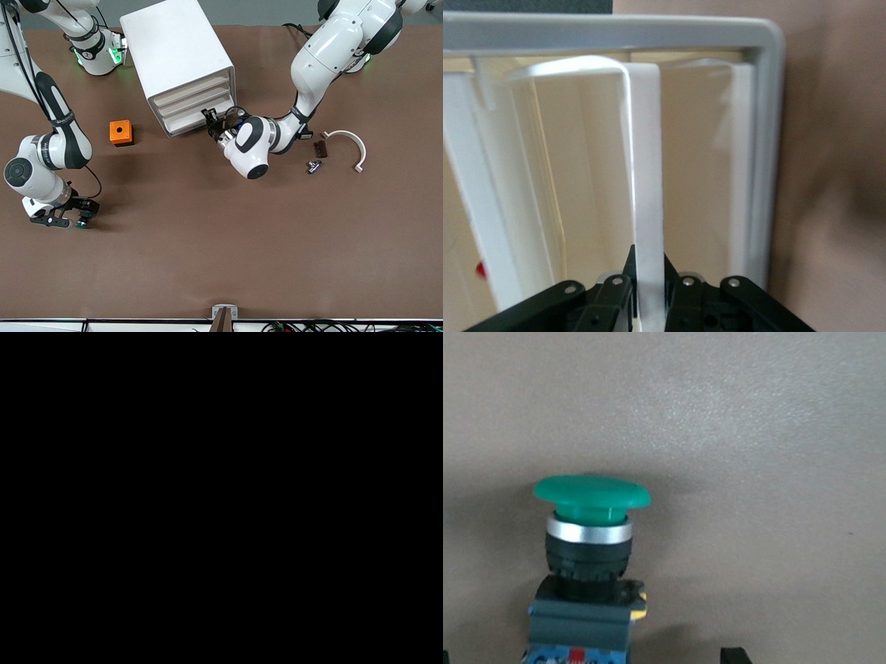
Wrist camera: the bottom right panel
my fingertips and the button at column 587, row 583, less than 7 cm apart?
(A) Yes (B) No
-> A
